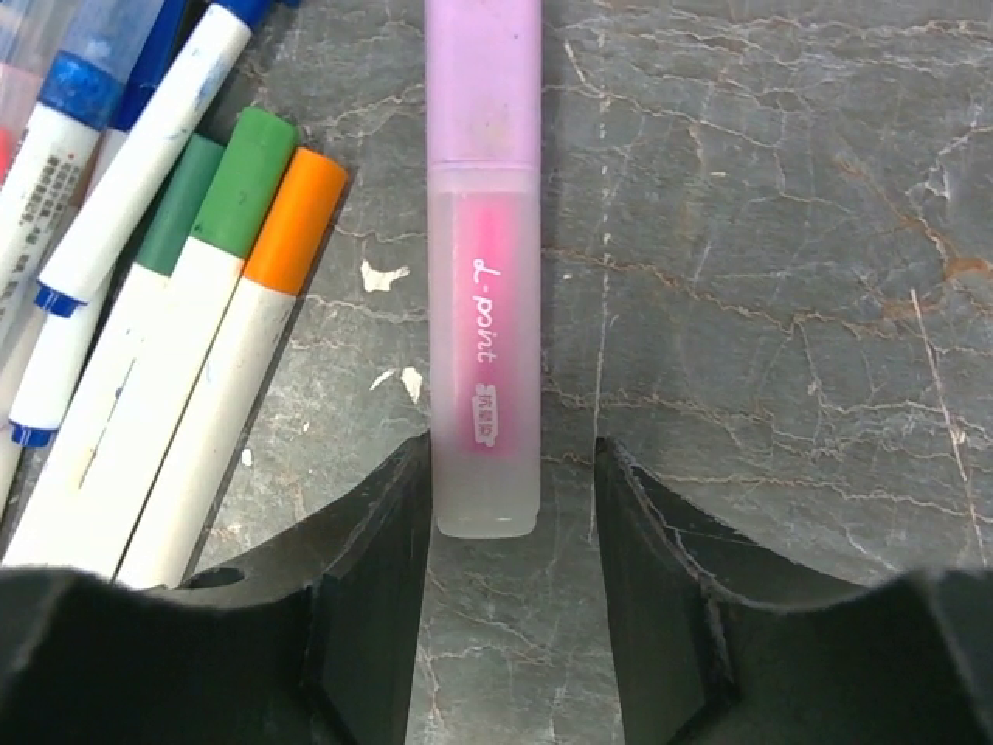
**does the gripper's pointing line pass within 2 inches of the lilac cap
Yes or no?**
No.

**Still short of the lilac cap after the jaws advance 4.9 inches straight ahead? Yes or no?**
No.

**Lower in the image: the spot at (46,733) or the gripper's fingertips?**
The spot at (46,733).

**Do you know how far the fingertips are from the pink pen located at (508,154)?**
Approx. 2.5 inches.

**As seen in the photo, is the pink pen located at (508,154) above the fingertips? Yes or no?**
Yes.

